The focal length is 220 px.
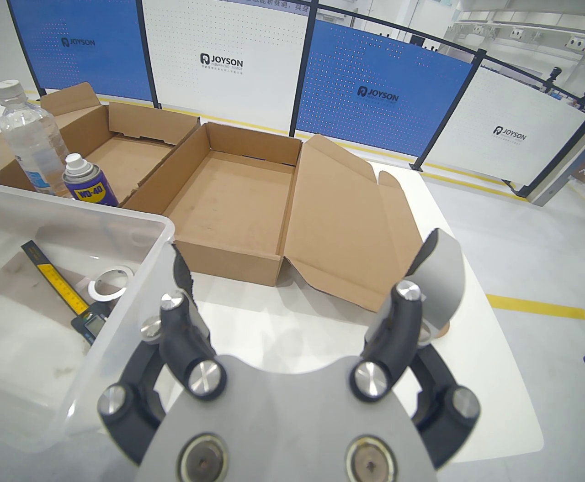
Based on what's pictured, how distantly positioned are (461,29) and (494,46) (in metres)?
0.440

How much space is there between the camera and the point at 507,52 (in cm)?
224.5

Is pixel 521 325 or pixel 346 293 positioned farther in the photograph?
pixel 521 325

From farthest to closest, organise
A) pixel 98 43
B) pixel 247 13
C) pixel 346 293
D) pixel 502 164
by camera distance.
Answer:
pixel 502 164, pixel 98 43, pixel 247 13, pixel 346 293

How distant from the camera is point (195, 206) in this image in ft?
1.249

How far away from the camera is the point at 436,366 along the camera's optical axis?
7.4 cm

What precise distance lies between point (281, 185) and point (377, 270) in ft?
0.820

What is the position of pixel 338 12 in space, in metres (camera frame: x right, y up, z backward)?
(0.394, 1.831, -1.720)

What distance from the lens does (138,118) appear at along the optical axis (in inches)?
18.15

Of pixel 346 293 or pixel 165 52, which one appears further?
pixel 165 52

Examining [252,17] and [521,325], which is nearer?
[521,325]

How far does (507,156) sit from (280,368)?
3.175 metres

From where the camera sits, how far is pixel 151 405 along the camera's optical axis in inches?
2.59

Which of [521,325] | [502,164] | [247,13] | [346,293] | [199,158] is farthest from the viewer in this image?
[502,164]

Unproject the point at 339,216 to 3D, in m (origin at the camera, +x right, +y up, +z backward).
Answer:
(0.079, 0.024, -0.358)

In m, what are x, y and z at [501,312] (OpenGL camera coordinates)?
(1.267, -0.490, -1.245)

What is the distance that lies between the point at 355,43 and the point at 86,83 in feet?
6.777

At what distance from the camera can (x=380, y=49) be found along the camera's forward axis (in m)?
1.761

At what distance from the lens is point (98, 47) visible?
1898mm

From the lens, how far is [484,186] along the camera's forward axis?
7.700 ft

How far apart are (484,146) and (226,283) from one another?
2962 mm

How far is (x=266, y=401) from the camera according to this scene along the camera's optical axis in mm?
53

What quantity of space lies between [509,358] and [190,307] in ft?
1.394
